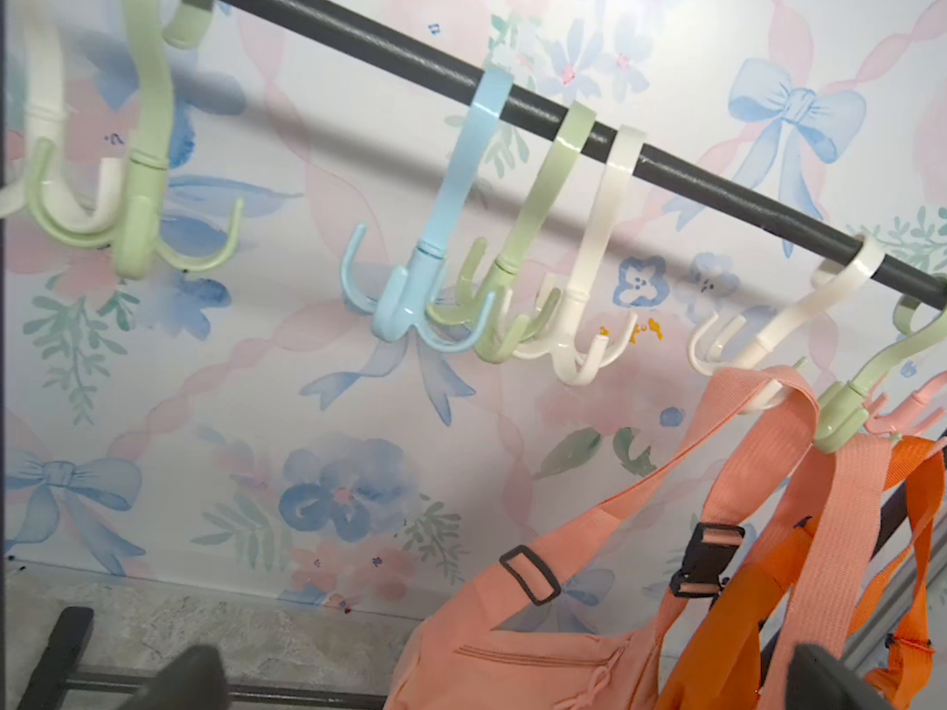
can u tell if the pink hook located at x=926, y=397 is left or right of gripper
[1] left
[2] right
Answer: 2
Sideways move to line up with the green hook located at x=853, y=401, please.
[1] right: 0.234 meters
[2] left: 0.234 meters
Answer: 1
Along the gripper's pointing direction, would the green hook located at x=853, y=401 lie beyond a 0.2 meters advance?
[1] No
[2] Yes
Answer: 2
Report the distance the pink hook located at x=926, y=397 lies ahead of the fingertips along the gripper's heading.
[1] 0.294 meters
[2] 0.096 meters
[3] 0.168 meters
[4] 0.055 meters
Answer: 1
